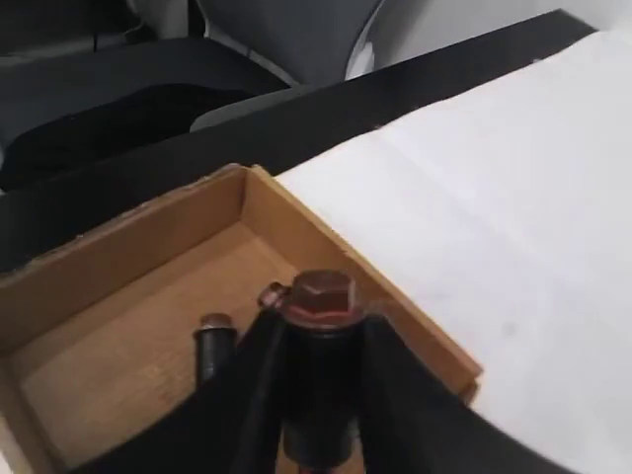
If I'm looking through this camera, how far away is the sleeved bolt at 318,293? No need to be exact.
Maybe 11 cm.
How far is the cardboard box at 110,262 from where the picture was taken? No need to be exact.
Close to 23 cm.
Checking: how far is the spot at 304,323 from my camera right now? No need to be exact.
I'd say 10 cm.
